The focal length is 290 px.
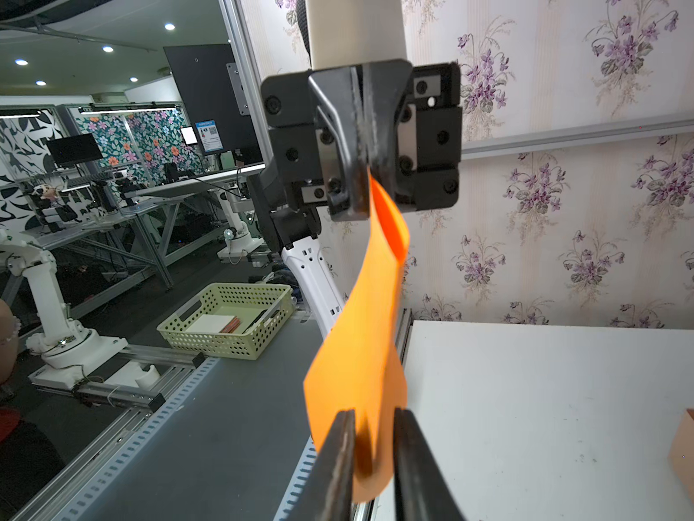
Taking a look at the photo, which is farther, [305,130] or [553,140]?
[553,140]

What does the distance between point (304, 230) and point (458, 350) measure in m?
0.421

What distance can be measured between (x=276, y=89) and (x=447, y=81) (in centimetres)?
8.6

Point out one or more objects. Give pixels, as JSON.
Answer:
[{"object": "paper", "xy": [364, 324]}]

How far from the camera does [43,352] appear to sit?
2.544 feet

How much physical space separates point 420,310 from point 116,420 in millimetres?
746

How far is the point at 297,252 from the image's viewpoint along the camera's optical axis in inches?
19.28

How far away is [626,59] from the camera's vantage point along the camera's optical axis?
461 millimetres

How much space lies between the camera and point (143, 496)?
51.3 centimetres

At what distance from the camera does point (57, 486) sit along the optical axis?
0.568m

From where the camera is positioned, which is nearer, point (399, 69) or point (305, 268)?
point (399, 69)

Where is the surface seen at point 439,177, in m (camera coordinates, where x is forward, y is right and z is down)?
(0.151, 0.049, -0.041)

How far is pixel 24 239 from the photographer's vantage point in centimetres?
72.2

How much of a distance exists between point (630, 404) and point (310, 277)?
1.866 feet

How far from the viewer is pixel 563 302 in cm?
66.7

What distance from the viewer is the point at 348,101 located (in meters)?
0.113

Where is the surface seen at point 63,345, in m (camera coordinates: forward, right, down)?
(0.788, -0.702, 0.197)

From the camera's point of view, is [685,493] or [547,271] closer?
[685,493]
